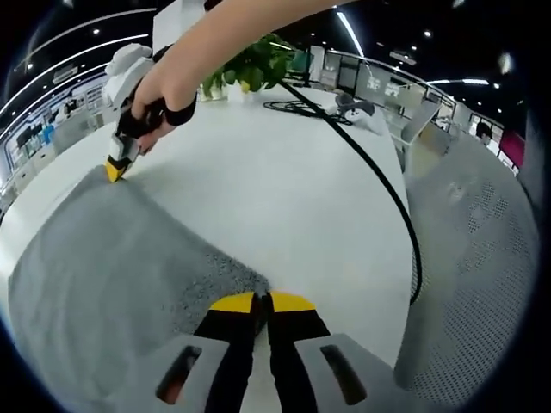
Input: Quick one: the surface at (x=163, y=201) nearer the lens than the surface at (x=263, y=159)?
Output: yes
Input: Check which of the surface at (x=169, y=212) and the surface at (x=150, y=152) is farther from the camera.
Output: surface at (x=150, y=152)
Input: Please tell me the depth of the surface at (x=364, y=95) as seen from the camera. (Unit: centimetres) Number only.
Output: 447.4
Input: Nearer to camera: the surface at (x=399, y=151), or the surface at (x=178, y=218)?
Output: surface at (x=178, y=218)
